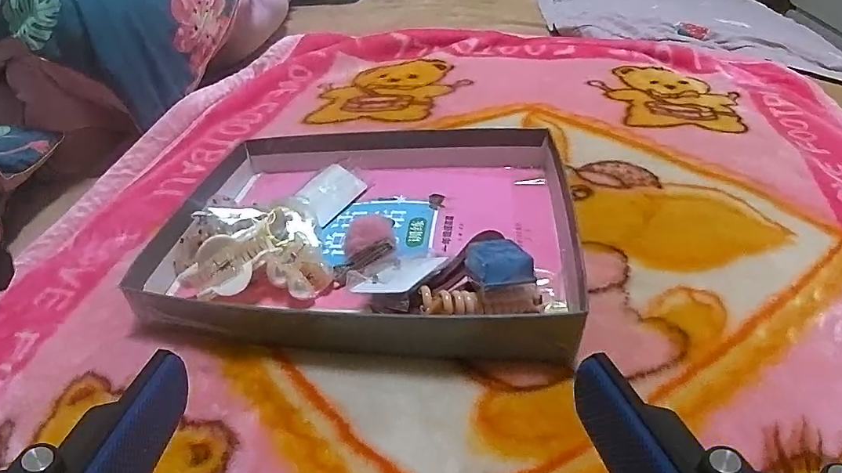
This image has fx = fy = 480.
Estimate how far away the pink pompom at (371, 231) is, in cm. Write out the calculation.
True size ~ 3.4 cm
Opposite edges: (344, 239), (392, 226)
Apparent size = sqrt((392 - 344)**2 + (239 - 226)**2) = 50 px
Distance = focal length * true size / apparent size = 480 * 3.4 / 50 = 32.6 cm
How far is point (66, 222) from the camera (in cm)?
46.5
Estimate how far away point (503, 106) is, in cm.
54.0
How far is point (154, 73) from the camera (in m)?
0.579
